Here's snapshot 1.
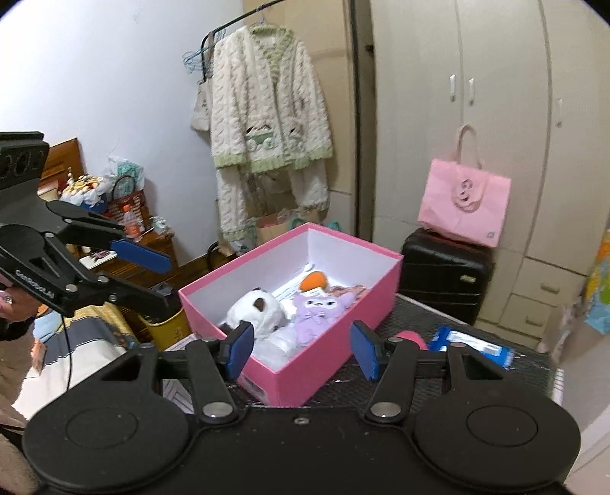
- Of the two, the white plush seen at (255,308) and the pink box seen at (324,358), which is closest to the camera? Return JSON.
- {"answer": "pink box"}
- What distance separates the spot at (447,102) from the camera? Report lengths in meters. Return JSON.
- {"answer_m": 0.815}
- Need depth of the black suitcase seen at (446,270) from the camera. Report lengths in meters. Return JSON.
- {"answer_m": 0.903}
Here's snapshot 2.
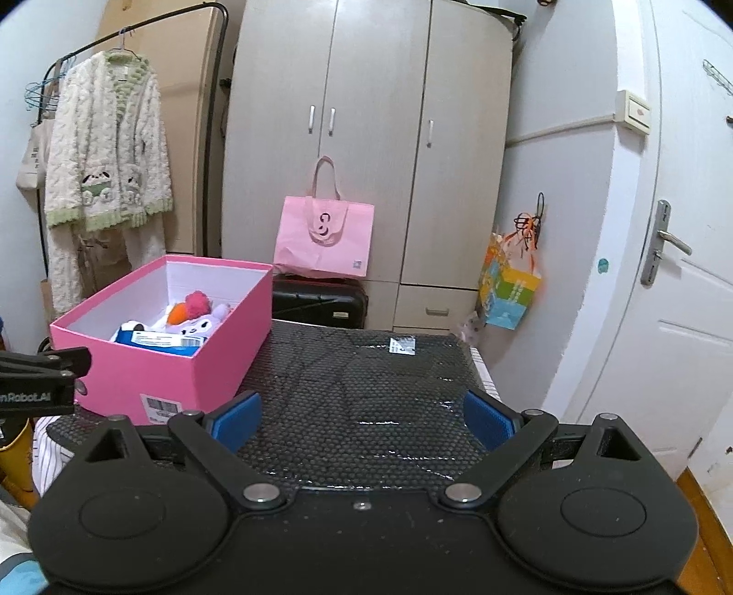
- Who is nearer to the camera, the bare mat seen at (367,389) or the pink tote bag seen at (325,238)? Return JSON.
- {"answer": "bare mat"}
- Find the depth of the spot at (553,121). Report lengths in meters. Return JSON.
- {"answer_m": 0.803}
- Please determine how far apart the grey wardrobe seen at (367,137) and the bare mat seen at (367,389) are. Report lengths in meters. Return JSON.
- {"answer_m": 0.974}
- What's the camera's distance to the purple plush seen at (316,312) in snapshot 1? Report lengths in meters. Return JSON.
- {"answer_m": 0.417}
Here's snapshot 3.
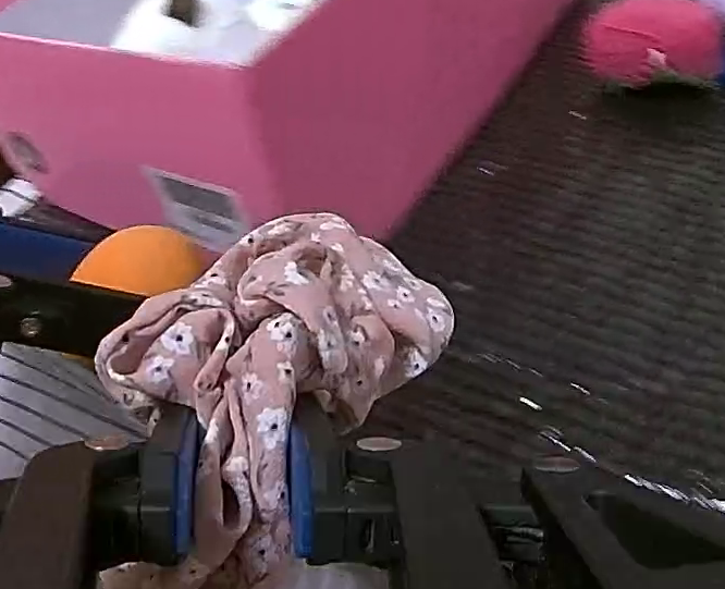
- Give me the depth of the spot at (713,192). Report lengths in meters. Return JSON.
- {"answer_m": 0.306}
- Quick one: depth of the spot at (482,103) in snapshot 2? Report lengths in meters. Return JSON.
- {"answer_m": 1.039}
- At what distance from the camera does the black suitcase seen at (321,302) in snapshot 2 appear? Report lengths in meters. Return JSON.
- {"answer_m": 1.086}
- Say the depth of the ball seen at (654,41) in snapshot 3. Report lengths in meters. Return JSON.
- {"answer_m": 0.334}
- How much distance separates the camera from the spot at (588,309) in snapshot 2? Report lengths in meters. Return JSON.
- {"answer_m": 0.685}
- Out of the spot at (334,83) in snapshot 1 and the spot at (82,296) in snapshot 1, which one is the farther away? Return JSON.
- {"answer": "spot at (334,83) in snapshot 1"}
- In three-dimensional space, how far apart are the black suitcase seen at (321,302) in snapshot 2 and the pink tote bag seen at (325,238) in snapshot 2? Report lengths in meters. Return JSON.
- {"answer_m": 0.215}
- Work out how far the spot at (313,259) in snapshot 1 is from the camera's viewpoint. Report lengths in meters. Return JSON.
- {"answer_m": 0.579}
